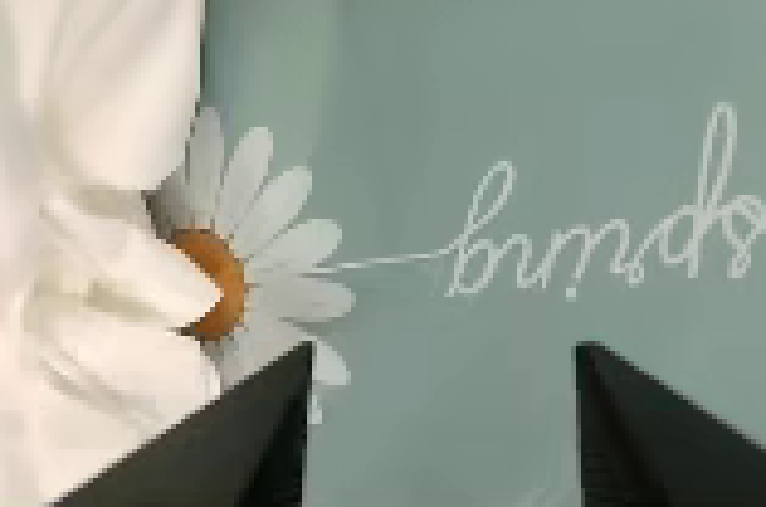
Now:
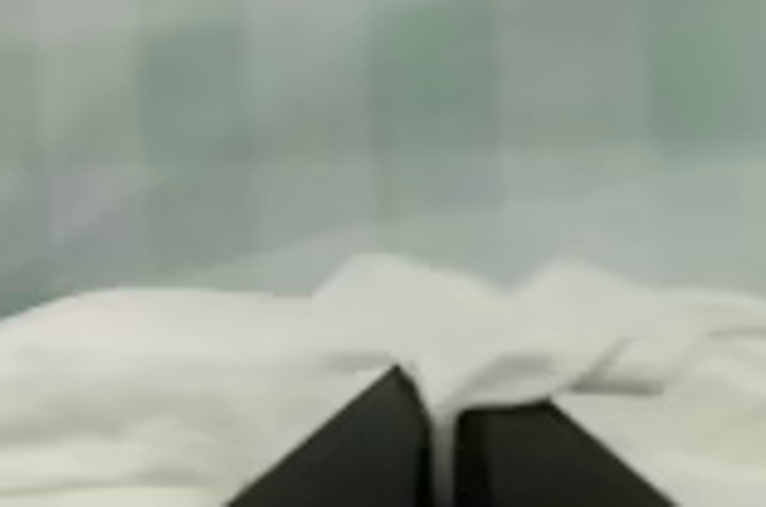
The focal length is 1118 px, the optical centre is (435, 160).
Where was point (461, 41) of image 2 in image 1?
out of view
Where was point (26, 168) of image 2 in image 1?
out of view
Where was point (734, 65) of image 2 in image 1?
out of view
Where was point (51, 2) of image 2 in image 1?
out of view
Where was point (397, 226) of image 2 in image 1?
out of view
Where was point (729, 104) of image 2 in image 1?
out of view
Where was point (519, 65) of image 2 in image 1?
out of view
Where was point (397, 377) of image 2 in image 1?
on the gripper
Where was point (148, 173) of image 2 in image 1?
out of view
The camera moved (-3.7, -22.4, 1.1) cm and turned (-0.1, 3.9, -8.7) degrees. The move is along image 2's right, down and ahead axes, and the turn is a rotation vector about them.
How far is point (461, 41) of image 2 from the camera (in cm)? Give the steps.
Same point in image 1: out of view, so can't triangulate
Depth by eye: about 30.5 cm
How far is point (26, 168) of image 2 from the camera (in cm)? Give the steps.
Same point in image 1: out of view, so can't triangulate
Depth by eye: about 37.3 cm
